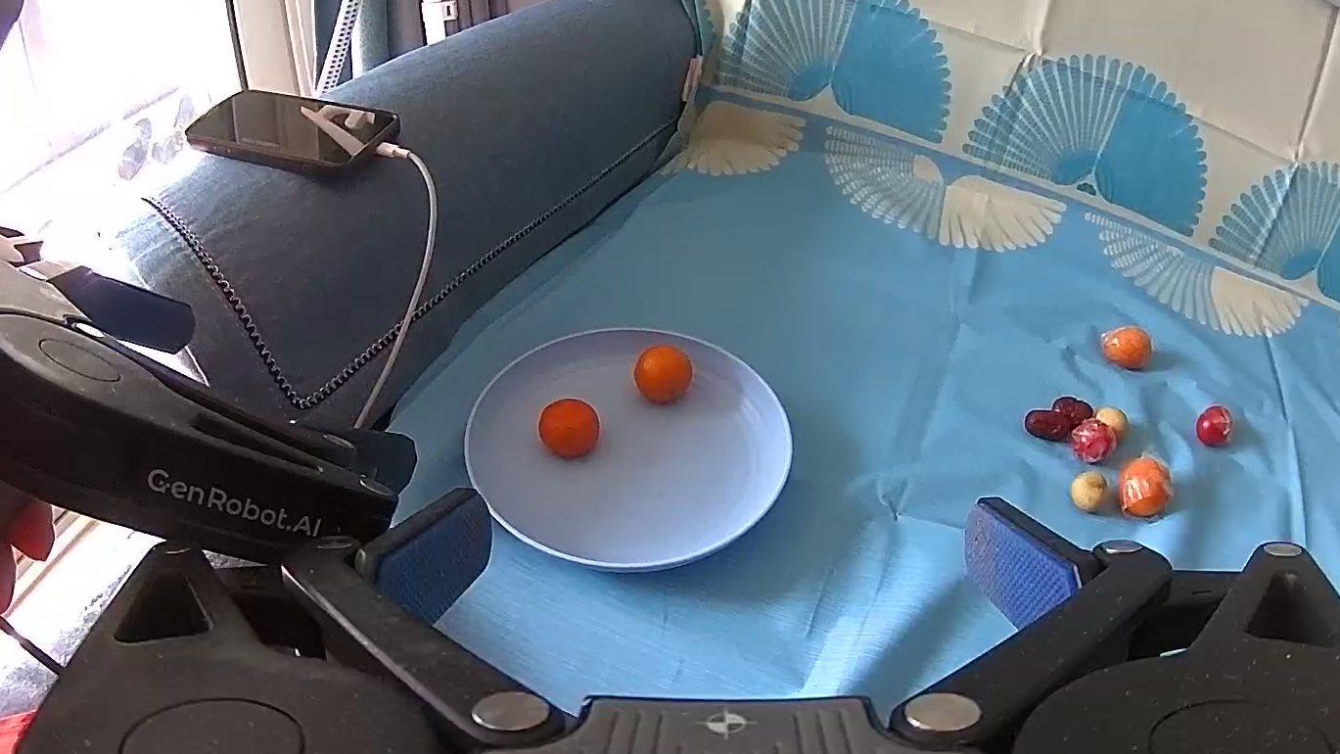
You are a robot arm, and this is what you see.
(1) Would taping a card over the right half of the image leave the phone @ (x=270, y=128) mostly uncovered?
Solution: yes
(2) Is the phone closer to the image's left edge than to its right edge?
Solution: yes
